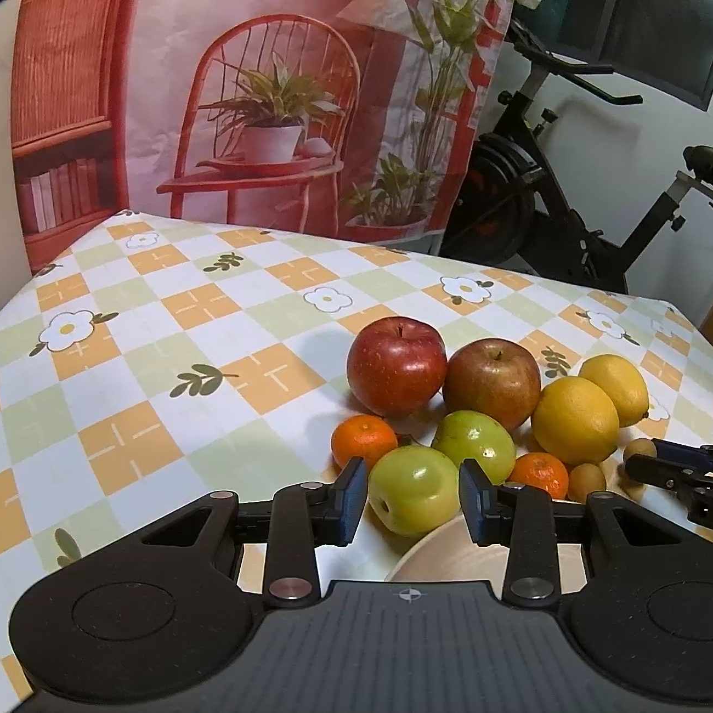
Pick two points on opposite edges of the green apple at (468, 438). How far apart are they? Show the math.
Actual span ≈ 4.8 cm
Edge pixels: (438, 424), (514, 461)
Span in pixels = √((514 − 438)² + (461 − 424)²) = 85 px
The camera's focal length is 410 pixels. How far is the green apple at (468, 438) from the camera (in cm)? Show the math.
Distance from the camera = focal length × actual span / span in pixels = 410 × 4.8 / 85 = 23.2 cm
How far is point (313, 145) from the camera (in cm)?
81.3
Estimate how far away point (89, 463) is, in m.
0.182
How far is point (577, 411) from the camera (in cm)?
24.4
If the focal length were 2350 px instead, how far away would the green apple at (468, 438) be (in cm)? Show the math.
Distance from the camera = focal length × actual span / span in pixels = 2350 × 4.8 / 85 = 132.7 cm
